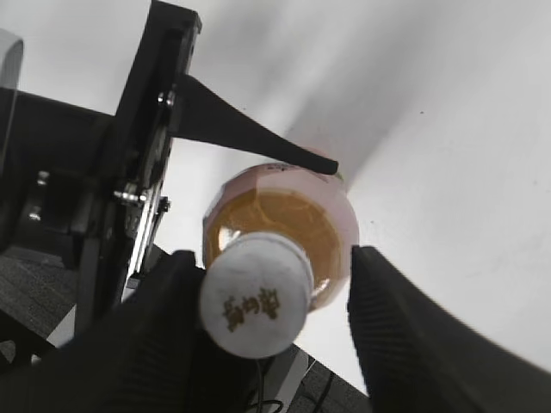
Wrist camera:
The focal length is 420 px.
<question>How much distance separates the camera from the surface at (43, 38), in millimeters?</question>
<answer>331 millimeters</answer>
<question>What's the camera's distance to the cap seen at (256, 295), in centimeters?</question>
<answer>11.0 centimeters</answer>
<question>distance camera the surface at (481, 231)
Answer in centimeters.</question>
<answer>31.2 centimeters</answer>
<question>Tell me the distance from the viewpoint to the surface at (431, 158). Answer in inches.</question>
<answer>12.1 inches</answer>
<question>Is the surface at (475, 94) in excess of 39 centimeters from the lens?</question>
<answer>Nope</answer>
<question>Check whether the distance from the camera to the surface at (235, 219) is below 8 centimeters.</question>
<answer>Nope</answer>
